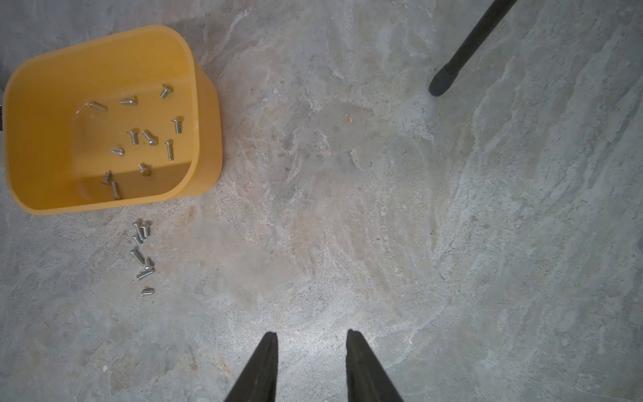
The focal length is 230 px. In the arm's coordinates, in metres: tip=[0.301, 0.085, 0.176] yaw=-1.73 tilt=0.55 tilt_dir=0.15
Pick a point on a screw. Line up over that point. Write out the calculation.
Screw: pixel (152, 141)
Where the gripper would land: (339, 269)
Error right in the picture ≈ -0.243 m
Error up in the picture ≈ 0.146 m
Picture right, in the arm's axes = (cos(yaw), sin(yaw)) = (cos(-1.73), sin(-1.73)) = (-0.159, -0.987)
Picture up, in the arm's axes = (-sin(yaw), cos(yaw)) = (0.987, -0.159)
Move = error right × picture right + error up × picture up = -0.243 × (-0.159, -0.987) + 0.146 × (0.987, -0.159) = (0.183, 0.217) m
New position = tip + move = (0.301, 0.085) + (0.183, 0.217) = (0.484, 0.302) m
Length of the move = √(0.183² + 0.217²) = 0.284 m
Already lined up (within 0.02 m)? 0.284 ≥ 0.02, so no
